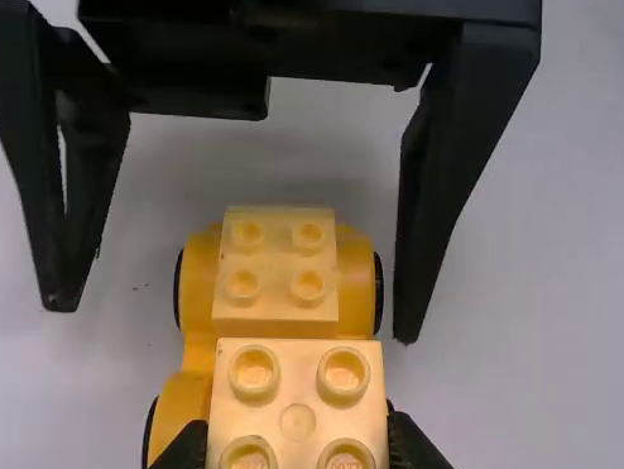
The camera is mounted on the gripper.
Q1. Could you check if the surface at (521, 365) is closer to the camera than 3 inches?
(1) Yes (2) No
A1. 2

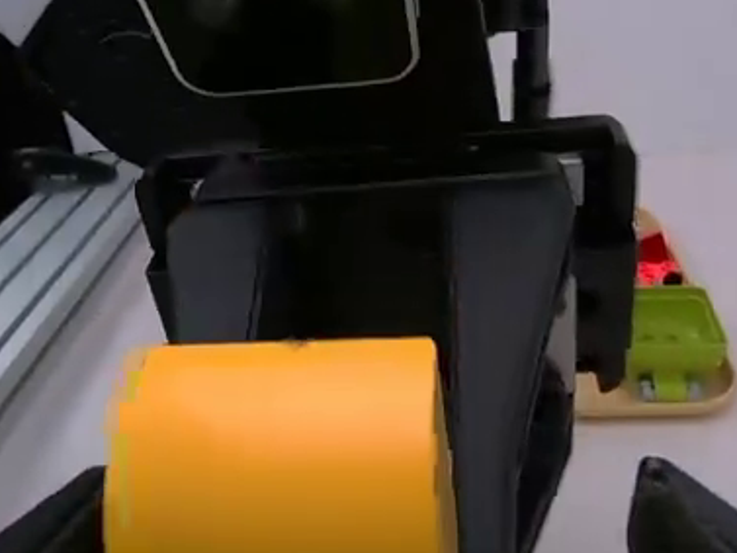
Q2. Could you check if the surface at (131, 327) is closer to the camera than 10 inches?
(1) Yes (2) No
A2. 2

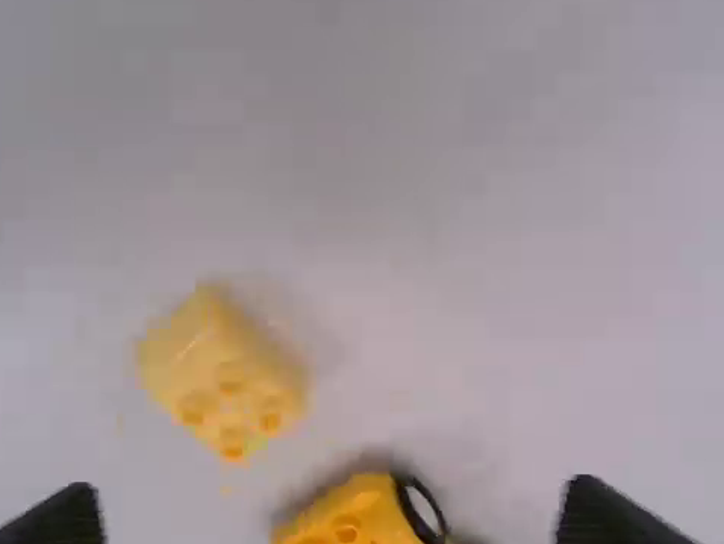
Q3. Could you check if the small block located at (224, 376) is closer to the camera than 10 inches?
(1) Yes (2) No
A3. 1

